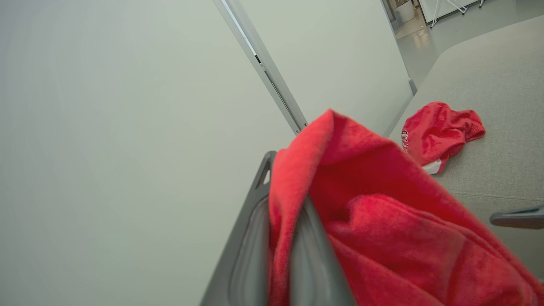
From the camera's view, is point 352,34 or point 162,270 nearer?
point 162,270

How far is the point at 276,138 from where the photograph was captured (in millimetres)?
759

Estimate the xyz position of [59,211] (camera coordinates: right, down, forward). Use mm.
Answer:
(-466, 110, 422)

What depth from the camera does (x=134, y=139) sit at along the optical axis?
504mm

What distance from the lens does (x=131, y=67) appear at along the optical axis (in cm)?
49.1

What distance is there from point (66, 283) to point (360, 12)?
1.50 meters

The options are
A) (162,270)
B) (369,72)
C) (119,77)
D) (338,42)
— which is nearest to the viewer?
(119,77)

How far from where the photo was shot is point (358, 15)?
1002 mm

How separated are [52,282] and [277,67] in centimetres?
85.8

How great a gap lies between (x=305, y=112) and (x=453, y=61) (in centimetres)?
66.5

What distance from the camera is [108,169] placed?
47.4 centimetres

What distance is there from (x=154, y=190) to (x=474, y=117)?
819 millimetres

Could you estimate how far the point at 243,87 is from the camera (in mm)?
682

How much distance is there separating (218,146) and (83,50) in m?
0.39

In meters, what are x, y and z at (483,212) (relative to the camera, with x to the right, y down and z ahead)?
(0.417, 0.103, 0.385)

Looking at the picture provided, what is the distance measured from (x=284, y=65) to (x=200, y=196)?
1.800 ft

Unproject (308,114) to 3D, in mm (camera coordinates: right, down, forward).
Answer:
(144, -190, 831)

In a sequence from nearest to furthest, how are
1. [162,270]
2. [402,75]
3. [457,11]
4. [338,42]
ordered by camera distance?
[162,270] < [338,42] < [402,75] < [457,11]

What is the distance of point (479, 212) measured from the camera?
1.282ft

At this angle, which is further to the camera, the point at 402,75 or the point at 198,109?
the point at 402,75

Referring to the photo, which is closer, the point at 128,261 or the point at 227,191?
the point at 128,261

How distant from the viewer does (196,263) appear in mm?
593

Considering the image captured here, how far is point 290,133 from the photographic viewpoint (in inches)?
31.11
